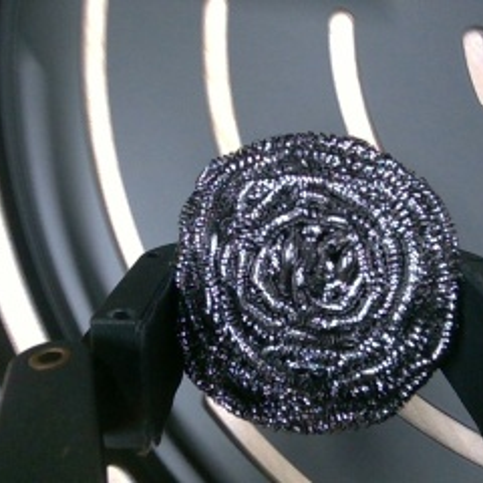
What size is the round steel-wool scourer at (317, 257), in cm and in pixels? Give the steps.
True size ≈ 4.9 cm
Edges: (317, 135), (317, 431)
Size in pixels = 431 - 135 = 296 px
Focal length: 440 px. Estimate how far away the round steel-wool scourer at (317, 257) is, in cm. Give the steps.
Distance = focal length × true size / size in pixels = 440 × 4.9 / 296 = 7.3 cm
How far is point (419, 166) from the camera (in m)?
0.130
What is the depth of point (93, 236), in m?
0.138
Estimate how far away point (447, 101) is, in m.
0.129
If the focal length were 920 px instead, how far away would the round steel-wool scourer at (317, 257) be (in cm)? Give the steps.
Distance = focal length × true size / size in pixels = 920 × 4.9 / 296 = 15.2 cm
